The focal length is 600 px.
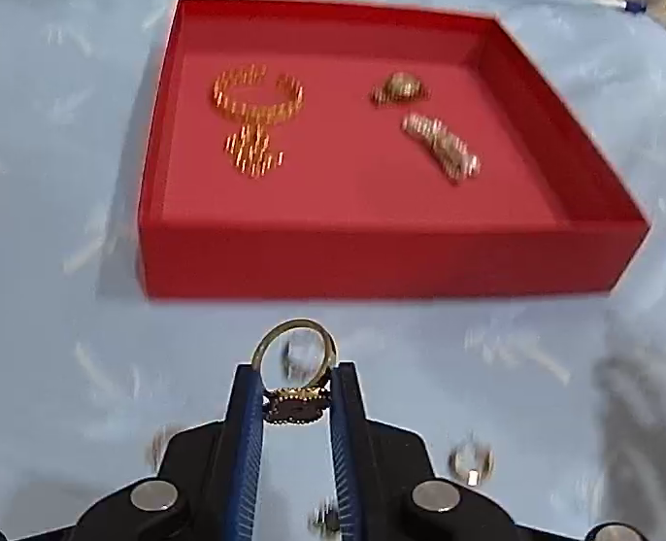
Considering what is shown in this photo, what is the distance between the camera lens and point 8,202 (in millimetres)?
286

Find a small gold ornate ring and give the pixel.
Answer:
[398, 88]

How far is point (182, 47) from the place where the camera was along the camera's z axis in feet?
1.315

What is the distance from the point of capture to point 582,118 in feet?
1.394

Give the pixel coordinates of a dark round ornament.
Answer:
(294, 363)

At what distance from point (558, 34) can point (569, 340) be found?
0.333m

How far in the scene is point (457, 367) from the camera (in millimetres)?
257

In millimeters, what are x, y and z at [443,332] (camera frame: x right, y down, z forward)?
(50, 29, 270)

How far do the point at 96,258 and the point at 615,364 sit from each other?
0.256m

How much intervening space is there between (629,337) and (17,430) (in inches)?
11.28

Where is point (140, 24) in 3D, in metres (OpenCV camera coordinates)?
(-0.149, -0.190, 0.420)

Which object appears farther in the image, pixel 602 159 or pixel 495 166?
pixel 495 166

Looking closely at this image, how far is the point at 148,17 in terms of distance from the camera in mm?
427

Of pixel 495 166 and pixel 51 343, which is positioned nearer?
pixel 51 343

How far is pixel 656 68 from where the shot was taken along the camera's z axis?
0.496m

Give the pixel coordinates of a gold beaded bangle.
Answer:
[257,95]

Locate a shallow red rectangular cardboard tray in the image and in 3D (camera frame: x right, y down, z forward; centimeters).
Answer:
[391, 255], at (2.5, -0.6, 25.3)

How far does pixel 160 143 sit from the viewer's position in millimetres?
290

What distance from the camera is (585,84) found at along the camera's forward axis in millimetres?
452

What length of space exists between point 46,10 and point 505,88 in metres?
0.366

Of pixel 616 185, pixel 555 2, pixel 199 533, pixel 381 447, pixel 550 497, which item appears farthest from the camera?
pixel 555 2
